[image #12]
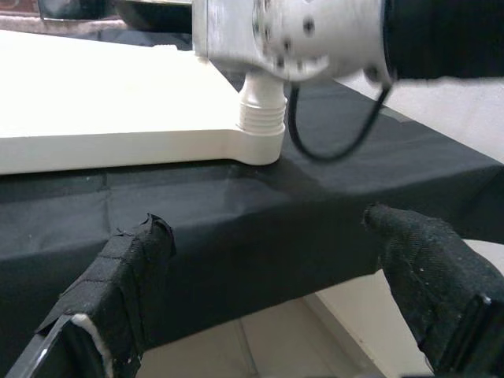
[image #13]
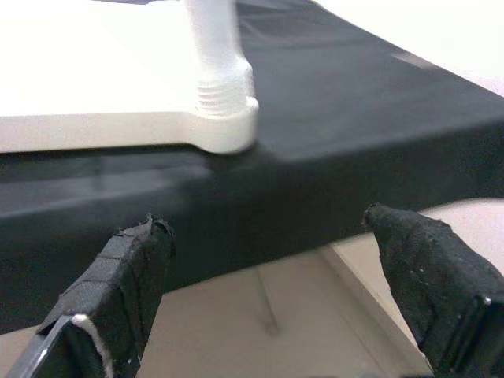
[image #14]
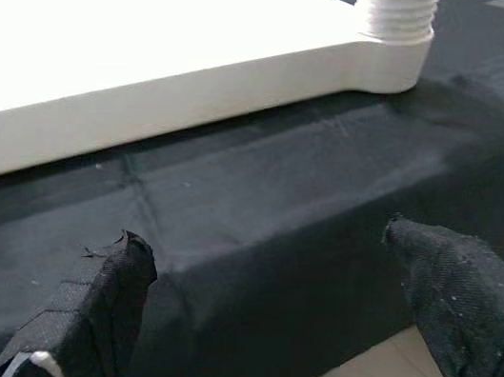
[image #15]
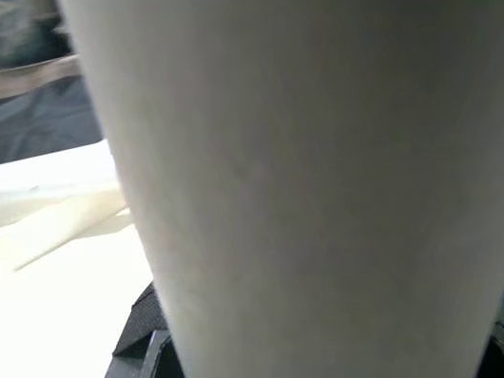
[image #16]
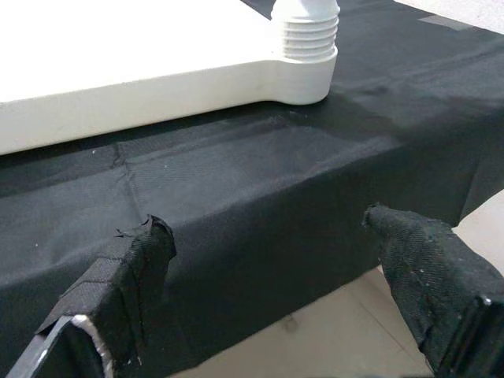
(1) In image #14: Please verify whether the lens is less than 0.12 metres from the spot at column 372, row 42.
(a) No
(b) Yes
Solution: a
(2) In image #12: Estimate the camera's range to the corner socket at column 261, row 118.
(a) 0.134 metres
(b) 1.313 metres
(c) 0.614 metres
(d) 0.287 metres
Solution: d
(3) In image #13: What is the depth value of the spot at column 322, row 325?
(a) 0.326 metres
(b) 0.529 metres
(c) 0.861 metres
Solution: c
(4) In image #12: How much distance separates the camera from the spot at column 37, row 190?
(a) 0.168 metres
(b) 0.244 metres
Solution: b
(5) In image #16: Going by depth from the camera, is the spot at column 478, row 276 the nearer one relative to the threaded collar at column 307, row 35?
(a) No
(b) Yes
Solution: b
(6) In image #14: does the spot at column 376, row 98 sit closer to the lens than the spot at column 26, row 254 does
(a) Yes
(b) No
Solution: b
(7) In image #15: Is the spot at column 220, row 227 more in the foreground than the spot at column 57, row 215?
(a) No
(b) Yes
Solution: b
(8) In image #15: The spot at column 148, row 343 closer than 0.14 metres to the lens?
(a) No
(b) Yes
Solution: b
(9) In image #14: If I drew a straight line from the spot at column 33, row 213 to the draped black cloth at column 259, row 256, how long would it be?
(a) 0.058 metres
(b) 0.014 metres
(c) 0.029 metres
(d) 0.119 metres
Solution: d
